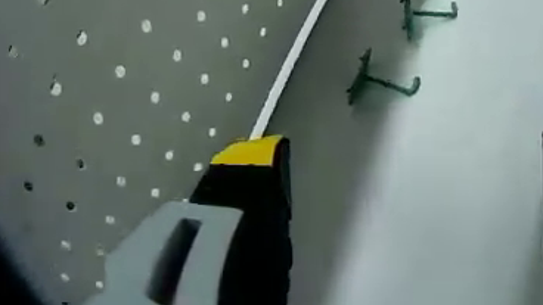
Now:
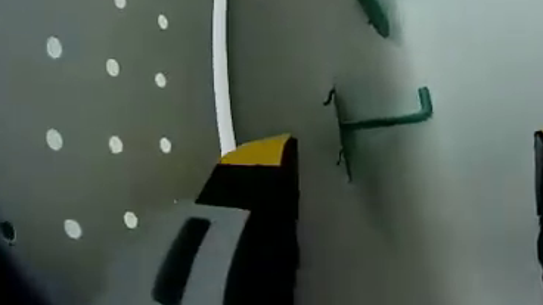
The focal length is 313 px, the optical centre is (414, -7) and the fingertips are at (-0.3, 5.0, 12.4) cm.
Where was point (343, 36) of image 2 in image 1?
[387, 30]
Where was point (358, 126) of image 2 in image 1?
[369, 79]
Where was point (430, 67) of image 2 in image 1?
[428, 67]
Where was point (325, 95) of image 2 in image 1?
[362, 52]
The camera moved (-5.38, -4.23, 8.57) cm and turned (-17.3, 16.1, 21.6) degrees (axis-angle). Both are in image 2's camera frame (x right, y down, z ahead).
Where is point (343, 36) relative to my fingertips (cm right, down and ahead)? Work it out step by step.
Match in image 1: (387, 30)
Lens distortion: small
Without the rotation = (387, 30) rotated by (17.3, -16.1, -21.6) degrees = (293, -39)
Parallax in y = -39 − 36 = -75 px
Pixels from centre = -39 − (-7) = -32 px
Depth = (focal length × move down − pixels from centre × move ahead) / parallax = (313 × (-4.23) − (-32) × 8.57) / (-75) = (-1323.99 − (-274.24)) / (-75) = -1049.75 / (-75) = 14.0 cm
Right of the camera = (x − centre x) × depth / focal length = (343 − 414) × 14.0 / 313 = -3.2 cm
Down from the camera = (y − centre y) × depth / focal length = (36 − (-7)) × 14.0 / 313 = 1.9 cm
From the fingertips = (right, down, depth) − fingertips = (-3.2, 1.9, 14.0) − (-0.3, 5.0, 12.4) = (-2.9, -3.1, 1.6) cm
Would the fingertips close on that exact spot? no
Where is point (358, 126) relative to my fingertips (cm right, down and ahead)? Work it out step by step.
Match in image 1: (369, 79)
Lens distortion: large, but it mostly cancels out here
Without the rotation = (369, 79) rotated by (17.3, -16.1, -21.6) degrees = (298, 14)
Parallax in y = 14 − 126 = -112 px
Pixels from centre = 14 − (-7) = 21 px
Depth = (focal length × move down − pixels from centre × move ahead) / parallax = (313 × (-4.23) − 21 × 8.57) / (-112) = (-1323.99 − 179.97) / (-112) = -1503.96 / (-112) = 13.4 cm
Right of the camera ≈ -2.6 cm
Down from the camera ≈ 6.2 cm
From the fingertips = (right, down, depth) − fingertips = (-2.6, 6.2, 13.4) − (-0.3, 5.0, 12.4) = (-2.3, 1.2, 1.0) cm
Would the fingertips close on that exact spot? maybe
